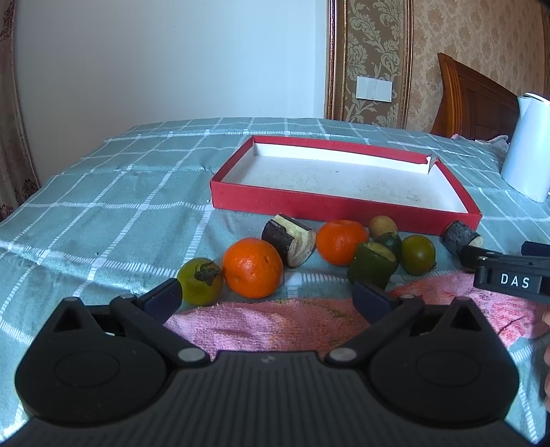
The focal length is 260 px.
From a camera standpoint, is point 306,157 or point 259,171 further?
point 306,157

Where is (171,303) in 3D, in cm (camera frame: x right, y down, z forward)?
(-5.0, 3.9, 11.5)

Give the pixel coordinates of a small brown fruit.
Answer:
[383, 226]

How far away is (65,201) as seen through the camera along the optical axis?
0.294m

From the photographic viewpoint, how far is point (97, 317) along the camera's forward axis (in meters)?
0.077

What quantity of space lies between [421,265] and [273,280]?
12.4 cm

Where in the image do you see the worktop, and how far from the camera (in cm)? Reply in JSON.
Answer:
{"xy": [101, 206], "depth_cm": 28.4}

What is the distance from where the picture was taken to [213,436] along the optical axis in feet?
0.114

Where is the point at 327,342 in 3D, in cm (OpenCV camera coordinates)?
(3.0, 6.8, 13.5)

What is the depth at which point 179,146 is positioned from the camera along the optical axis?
0.469 metres

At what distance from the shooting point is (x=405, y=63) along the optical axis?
812 mm

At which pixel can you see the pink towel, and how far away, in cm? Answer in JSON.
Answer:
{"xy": [274, 320], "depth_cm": 14.5}

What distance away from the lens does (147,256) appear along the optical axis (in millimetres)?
212

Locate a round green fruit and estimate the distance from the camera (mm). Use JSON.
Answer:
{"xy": [418, 254], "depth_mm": 190}

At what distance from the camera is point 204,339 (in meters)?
0.136

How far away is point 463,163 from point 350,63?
0.555m

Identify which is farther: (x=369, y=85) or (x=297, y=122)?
(x=369, y=85)

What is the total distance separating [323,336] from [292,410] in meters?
0.101

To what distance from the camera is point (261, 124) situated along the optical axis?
612 mm

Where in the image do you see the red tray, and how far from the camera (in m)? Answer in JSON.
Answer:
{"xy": [309, 203], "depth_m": 0.251}

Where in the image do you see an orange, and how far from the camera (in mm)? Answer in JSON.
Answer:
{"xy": [252, 267], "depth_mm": 163}

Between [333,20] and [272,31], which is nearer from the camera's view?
[333,20]

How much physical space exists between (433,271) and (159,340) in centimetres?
22.6
